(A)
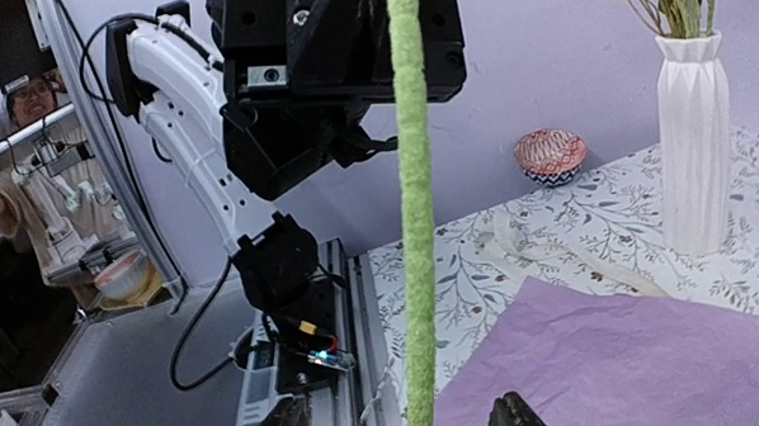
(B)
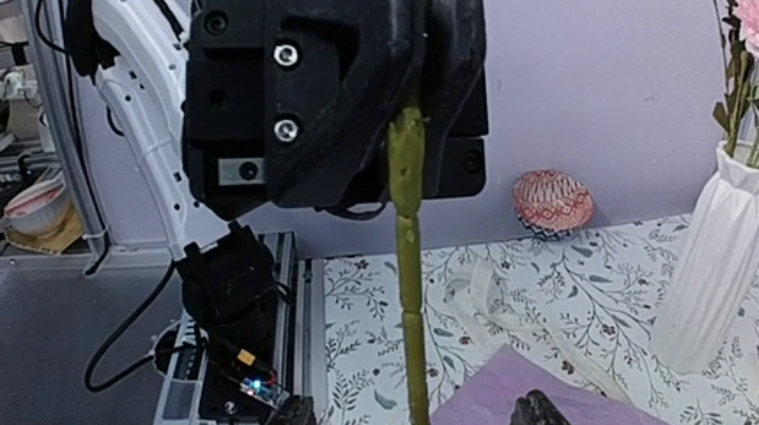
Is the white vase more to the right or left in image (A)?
right

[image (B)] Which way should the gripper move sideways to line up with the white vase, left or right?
right

